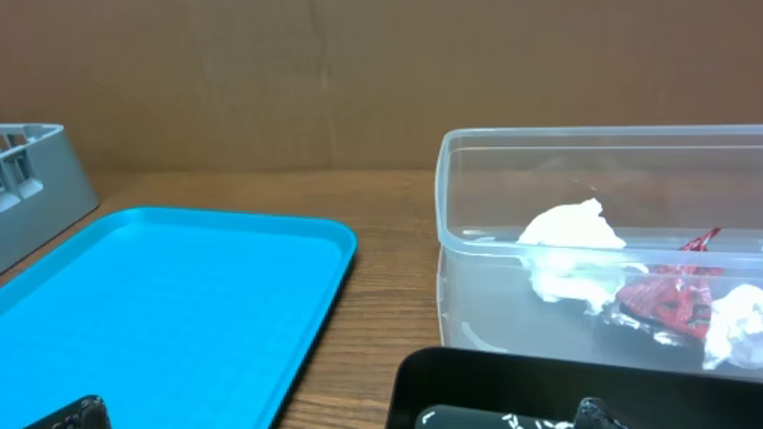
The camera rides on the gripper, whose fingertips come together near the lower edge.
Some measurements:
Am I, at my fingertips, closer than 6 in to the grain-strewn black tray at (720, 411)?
Nope.
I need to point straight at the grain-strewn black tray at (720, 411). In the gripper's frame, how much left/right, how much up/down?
8.1 in to the right and 4.6 in down.
